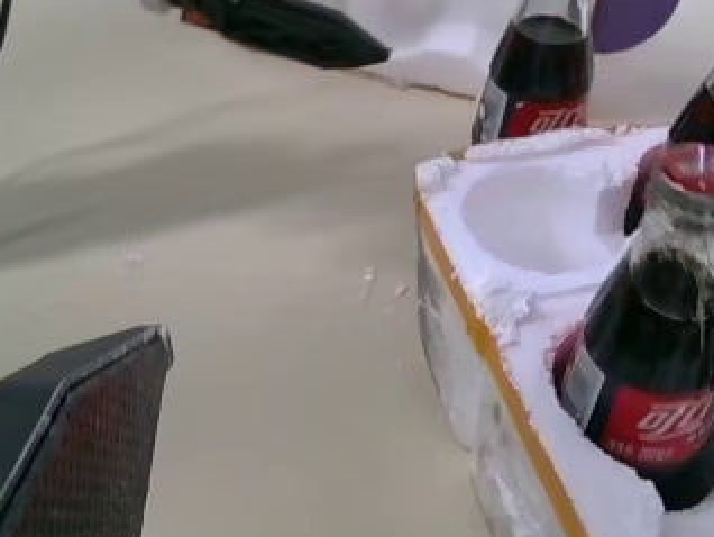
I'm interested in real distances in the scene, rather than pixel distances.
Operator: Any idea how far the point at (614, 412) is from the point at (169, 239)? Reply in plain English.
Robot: Straight-line distance, the point at (614, 412) to the point at (169, 239): 28.3 cm.
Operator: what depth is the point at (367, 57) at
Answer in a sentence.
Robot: In this image, the depth of the point at (367, 57) is roughly 41.6 cm.
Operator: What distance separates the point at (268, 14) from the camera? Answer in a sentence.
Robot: The point at (268, 14) lies at roughly 39.4 cm from the camera.
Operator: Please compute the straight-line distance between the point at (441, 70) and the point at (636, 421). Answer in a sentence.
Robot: A straight line from the point at (441, 70) to the point at (636, 421) would be 35.2 cm long.
